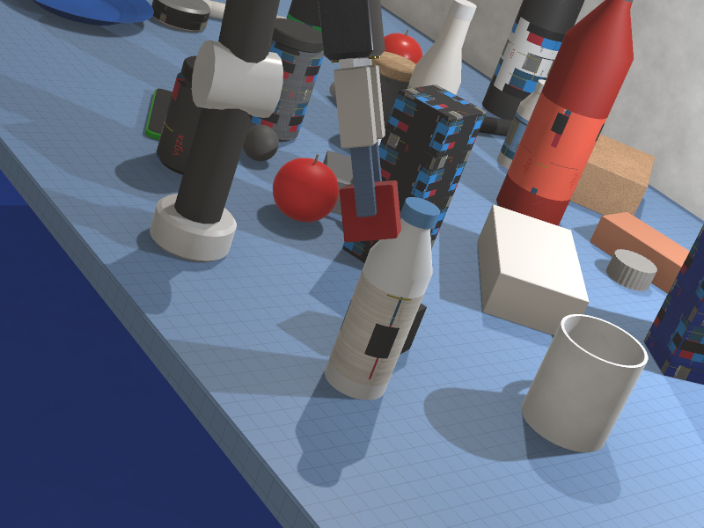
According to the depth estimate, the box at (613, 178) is 1.6 meters from the camera.
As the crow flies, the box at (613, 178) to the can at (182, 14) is 0.7 meters.
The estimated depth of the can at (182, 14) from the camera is 1.7 meters.
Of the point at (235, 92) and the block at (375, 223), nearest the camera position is the block at (375, 223).
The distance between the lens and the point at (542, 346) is 1.2 meters.
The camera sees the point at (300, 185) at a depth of 1.2 meters.
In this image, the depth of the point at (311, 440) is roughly 0.9 meters.
